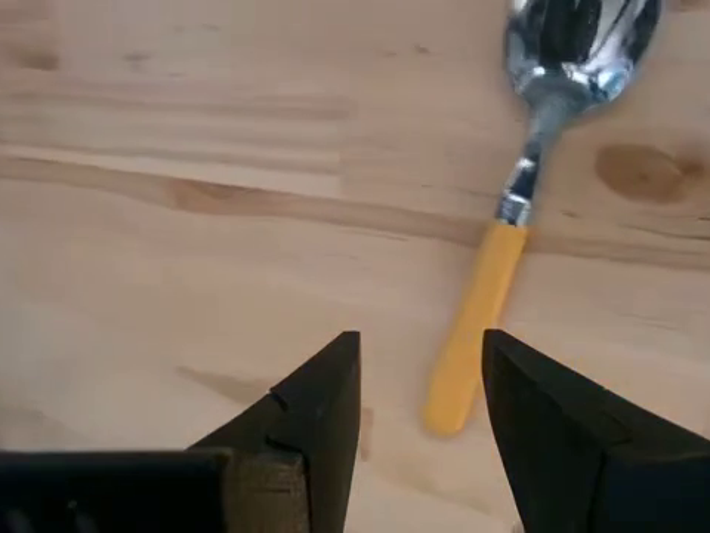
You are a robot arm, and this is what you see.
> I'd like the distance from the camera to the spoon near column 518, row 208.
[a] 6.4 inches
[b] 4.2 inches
a
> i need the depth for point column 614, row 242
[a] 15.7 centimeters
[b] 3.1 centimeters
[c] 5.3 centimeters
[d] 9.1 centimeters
a
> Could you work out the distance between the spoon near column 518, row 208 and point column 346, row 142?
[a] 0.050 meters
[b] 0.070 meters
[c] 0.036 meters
b
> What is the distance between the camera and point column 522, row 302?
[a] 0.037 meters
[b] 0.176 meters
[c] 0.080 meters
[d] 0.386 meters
b
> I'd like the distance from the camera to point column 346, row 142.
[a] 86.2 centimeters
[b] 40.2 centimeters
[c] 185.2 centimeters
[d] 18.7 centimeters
d
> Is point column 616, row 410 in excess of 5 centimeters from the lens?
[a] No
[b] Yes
b
